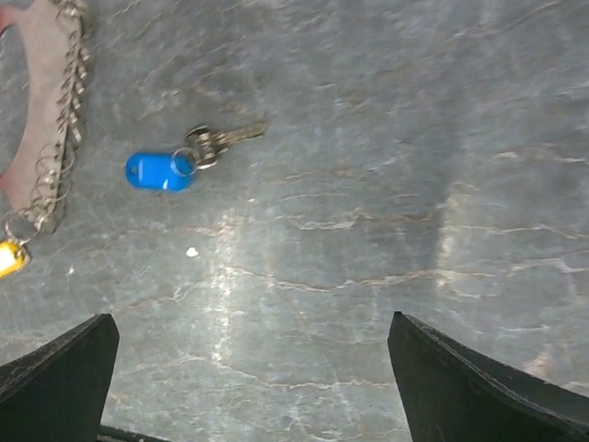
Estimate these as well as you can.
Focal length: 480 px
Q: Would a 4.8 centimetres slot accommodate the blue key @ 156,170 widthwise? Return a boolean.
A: True
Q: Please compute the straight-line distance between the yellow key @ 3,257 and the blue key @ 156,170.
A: 14.7 centimetres.
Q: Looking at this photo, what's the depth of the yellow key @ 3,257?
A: 36.1 centimetres.
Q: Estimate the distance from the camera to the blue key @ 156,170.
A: 30.9 centimetres.
